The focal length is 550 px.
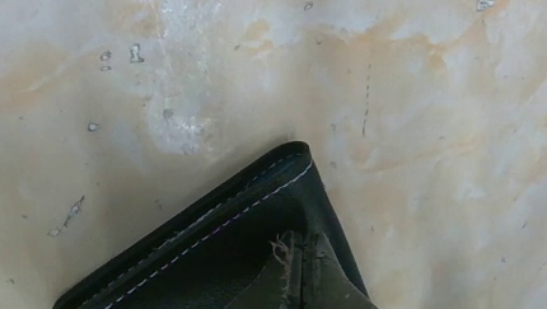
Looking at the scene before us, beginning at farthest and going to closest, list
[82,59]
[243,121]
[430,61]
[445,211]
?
1. [445,211]
2. [430,61]
3. [243,121]
4. [82,59]

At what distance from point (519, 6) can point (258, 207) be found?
0.383 feet

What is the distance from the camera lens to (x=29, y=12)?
113mm

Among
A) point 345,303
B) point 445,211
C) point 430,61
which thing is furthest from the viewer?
point 445,211

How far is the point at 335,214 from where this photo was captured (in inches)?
6.49

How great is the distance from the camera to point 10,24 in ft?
0.368

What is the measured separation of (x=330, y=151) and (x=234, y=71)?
1.58 inches

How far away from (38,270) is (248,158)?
0.058 meters

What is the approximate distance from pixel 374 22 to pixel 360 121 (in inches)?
1.14

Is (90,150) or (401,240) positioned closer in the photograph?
(90,150)

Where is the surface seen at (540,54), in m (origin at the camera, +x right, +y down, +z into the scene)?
(0.098, -0.037, 0.198)

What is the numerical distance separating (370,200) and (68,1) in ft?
0.347

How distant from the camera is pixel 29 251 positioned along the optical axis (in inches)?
4.99

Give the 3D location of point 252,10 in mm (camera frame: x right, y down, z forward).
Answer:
(-5, -35, 137)

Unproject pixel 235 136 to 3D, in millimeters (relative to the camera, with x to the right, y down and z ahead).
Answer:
(-10, -5, 145)

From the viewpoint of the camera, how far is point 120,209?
135mm

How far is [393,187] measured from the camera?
18.0cm

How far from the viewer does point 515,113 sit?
20.0cm

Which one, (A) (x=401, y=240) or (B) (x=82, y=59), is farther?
(A) (x=401, y=240)

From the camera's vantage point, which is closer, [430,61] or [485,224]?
[430,61]

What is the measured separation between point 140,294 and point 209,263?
18 millimetres

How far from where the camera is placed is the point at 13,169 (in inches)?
4.73

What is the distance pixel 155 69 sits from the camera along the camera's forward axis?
12.9cm
